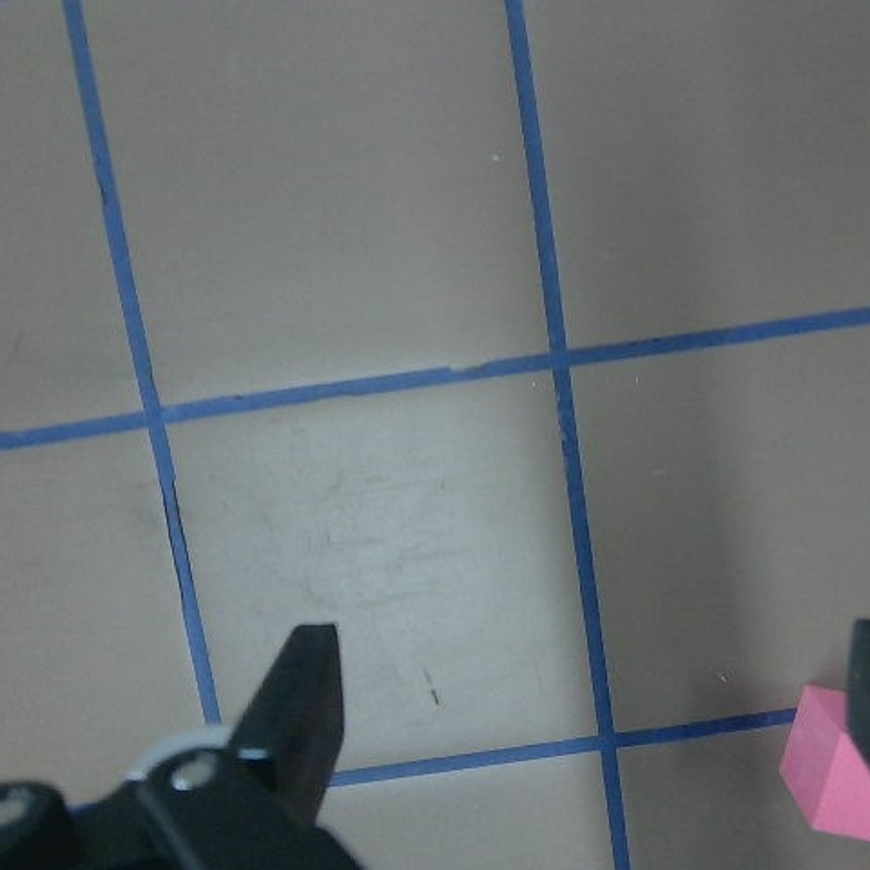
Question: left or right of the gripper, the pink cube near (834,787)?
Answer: Right

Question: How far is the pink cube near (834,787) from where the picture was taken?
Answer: Approximately 46.2 cm

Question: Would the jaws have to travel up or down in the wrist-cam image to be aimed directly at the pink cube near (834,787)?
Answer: Down

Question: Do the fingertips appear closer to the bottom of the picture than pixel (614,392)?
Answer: Yes

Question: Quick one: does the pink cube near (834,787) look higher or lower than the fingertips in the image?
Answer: Lower

